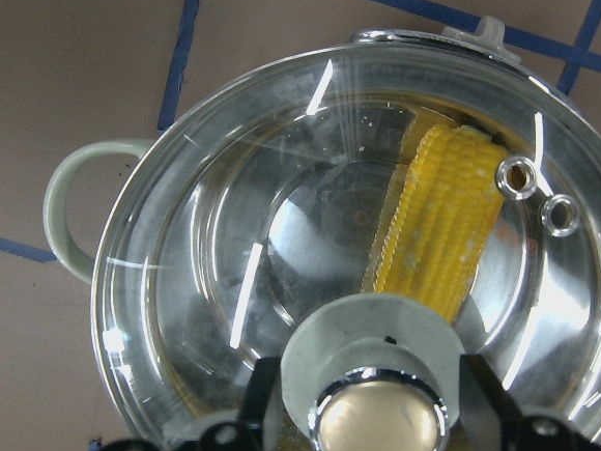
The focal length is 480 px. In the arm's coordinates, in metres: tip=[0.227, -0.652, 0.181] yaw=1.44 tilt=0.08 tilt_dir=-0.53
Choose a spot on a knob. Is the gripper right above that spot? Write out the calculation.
Knob: pixel (379, 424)
Spot straight below the gripper: (369, 379)
Error right in the picture ≈ 0.003 m
Error up in the picture ≈ -0.008 m
Picture right, in the arm's axes = (cos(yaw), sin(yaw)) = (cos(1.44), sin(1.44)) = (0.130, 0.991)
Picture up, in the arm's axes = (-sin(yaw), cos(yaw)) = (-0.991, 0.130)
Move = error right * picture right + error up * picture up = 0.003 * (0.130, 0.991) + (-0.008) * (-0.991, 0.130) = (0.008, 0.002) m
New position = tip + move = (0.227, -0.652) + (0.008, 0.002) = (0.235, -0.650) m
Distance to move = sqrt(0.008^2 + 0.002^2) = 0.008 m
Lined up (within 0.02 m)? 0.008 < 0.02, so yes
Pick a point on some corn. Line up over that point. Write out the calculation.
Corn: pixel (440, 226)
Spot straight below the gripper: (369, 379)
Error right in the picture ≈ 0.038 m
Error up in the picture ≈ 0.032 m
Picture right, in the arm's axes = (cos(yaw), sin(yaw)) = (cos(1.44), sin(1.44)) = (0.130, 0.991)
Picture up, in the arm's axes = (-sin(yaw), cos(yaw)) = (-0.991, 0.130)
Move = error right * picture right + error up * picture up = 0.038 * (0.130, 0.991) + 0.032 * (-0.991, 0.130) = (-0.027, 0.042) m
New position = tip + move = (0.227, -0.652) + (-0.027, 0.042) = (0.200, -0.610) m
Distance to move = sqrt((-0.027)^2 + 0.042^2) = 0.050 m
Lined up already (within 0.02 m)? 0.050 >= 0.02, so no
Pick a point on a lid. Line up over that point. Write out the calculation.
Lid: pixel (207, 269)
Spot straight below the gripper: (369, 379)
Error right in the picture ≈ -0.081 m
Error up in the picture ≈ 0.009 m
Picture right, in the arm's axes = (cos(yaw), sin(yaw)) = (cos(1.44), sin(1.44)) = (0.130, 0.991)
Picture up, in the arm's axes = (-sin(yaw), cos(yaw)) = (-0.991, 0.130)
Move = error right * picture right + error up * picture up = -0.081 * (0.130, 0.991) + 0.009 * (-0.991, 0.130) = (-0.019, -0.079) m
New position = tip + move = (0.227, -0.652) + (-0.019, -0.079) = (0.208, -0.731) m
Distance to move = sqrt((-0.019)^2 + (-0.079)^2) = 0.081 m
Lined up already (within 0.02 m)? 0.081 >= 0.02, so no
